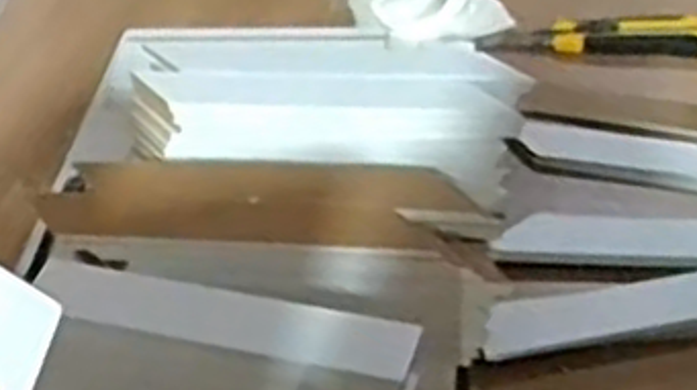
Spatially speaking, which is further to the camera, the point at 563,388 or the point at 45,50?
the point at 45,50

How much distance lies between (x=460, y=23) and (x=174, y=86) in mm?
266

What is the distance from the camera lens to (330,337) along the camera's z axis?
56.8cm

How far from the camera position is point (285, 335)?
1.861ft

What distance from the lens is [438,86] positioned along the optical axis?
765 mm

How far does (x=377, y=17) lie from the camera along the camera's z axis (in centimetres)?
95.7

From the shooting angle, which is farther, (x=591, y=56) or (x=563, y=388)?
(x=591, y=56)

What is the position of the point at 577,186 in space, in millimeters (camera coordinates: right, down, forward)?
(154, -6, 835)

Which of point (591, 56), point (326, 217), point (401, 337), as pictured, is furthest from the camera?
point (591, 56)

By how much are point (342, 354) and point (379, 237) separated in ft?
0.389

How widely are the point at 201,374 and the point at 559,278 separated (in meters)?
0.251

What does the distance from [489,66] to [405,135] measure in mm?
80

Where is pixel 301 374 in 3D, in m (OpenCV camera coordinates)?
(-0.022, 0.083, 0.573)

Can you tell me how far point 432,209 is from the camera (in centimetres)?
67.7

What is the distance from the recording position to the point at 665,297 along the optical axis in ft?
2.362

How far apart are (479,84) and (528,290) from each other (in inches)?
5.28

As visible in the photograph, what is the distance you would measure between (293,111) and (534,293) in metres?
0.184

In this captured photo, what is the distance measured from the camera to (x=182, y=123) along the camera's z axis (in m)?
0.775

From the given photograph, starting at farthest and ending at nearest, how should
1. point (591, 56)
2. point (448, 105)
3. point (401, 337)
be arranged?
point (591, 56)
point (448, 105)
point (401, 337)

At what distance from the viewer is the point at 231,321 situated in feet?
1.870

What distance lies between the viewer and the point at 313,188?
2.250ft

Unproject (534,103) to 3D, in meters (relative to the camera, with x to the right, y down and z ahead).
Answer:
(0.136, -0.067, 0.907)
